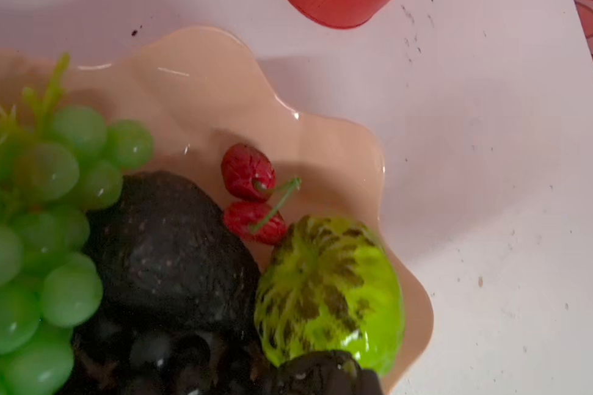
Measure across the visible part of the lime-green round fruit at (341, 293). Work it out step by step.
Actual size ≈ 6.6 cm
Edge pixels: (258, 287), (402, 299)
Apparent size = √((402 − 258)² + (299 − 287)²) = 144 px
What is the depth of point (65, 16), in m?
0.22
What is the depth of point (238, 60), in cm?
19.7
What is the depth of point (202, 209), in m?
0.19
